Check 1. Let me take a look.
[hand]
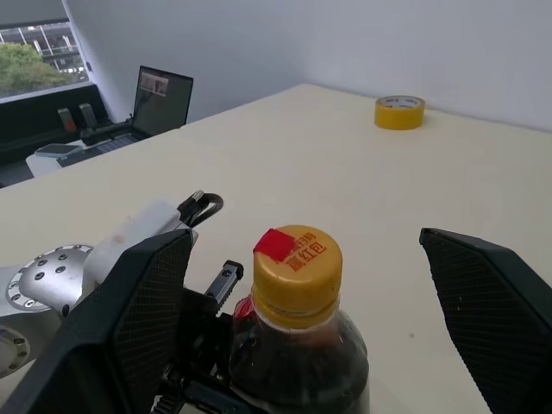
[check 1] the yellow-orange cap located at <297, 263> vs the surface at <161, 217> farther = The surface at <161, 217>
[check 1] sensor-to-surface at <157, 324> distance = 76 mm
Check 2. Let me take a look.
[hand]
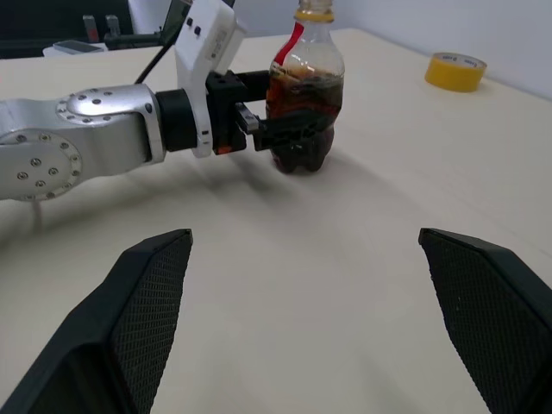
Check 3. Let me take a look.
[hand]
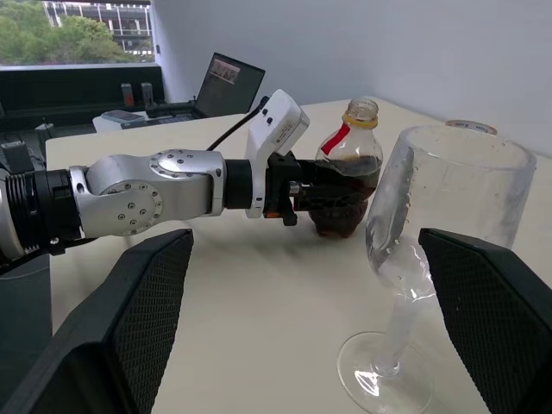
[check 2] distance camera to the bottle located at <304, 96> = 289 mm
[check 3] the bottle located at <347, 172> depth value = 328 mm
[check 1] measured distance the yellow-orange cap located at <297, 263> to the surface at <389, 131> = 605 mm
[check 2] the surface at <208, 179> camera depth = 340 mm
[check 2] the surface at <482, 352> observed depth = 73 mm
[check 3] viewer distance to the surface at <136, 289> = 65 mm
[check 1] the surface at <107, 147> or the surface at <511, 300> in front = The surface at <511, 300>
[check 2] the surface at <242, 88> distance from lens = 271 mm
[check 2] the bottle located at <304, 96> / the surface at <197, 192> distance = 131 mm
